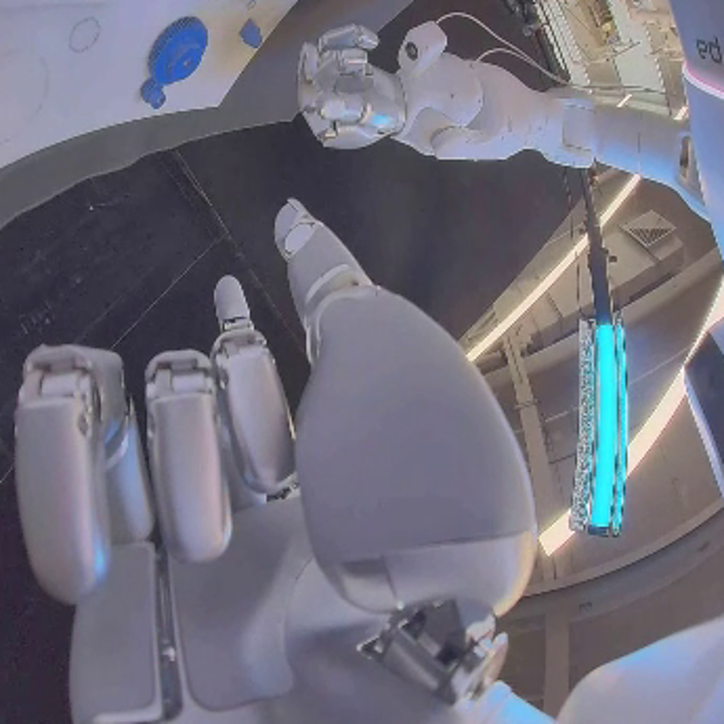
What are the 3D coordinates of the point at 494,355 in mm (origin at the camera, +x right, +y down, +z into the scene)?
(1499, -35, 3066)

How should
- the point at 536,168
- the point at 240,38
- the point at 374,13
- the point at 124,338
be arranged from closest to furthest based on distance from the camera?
1. the point at 240,38
2. the point at 374,13
3. the point at 124,338
4. the point at 536,168

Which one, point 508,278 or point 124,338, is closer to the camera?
point 124,338

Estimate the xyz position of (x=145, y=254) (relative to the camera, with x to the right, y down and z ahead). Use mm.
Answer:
(-603, -235, 617)

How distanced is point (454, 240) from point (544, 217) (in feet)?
1.90

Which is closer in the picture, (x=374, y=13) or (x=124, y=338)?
(x=374, y=13)

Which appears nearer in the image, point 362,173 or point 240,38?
point 240,38

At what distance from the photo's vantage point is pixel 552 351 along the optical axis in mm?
2924

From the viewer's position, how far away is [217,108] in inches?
12.76

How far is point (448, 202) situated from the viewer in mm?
1103

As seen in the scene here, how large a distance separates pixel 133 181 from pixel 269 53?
0.57 metres

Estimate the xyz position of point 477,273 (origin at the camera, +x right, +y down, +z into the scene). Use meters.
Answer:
(0.566, -0.328, 1.299)

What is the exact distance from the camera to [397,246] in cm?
114.1

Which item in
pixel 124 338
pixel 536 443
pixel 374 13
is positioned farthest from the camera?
pixel 536 443

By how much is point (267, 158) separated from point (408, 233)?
0.61 meters

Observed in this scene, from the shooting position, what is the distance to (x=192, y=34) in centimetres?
14.6

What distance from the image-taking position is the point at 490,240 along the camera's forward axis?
1.24m

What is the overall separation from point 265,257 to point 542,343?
337.0cm

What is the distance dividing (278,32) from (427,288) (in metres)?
1.09

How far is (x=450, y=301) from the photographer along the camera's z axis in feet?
4.36

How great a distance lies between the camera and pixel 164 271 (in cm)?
66.7

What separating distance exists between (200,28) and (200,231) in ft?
2.36

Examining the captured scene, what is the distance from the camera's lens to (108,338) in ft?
1.78
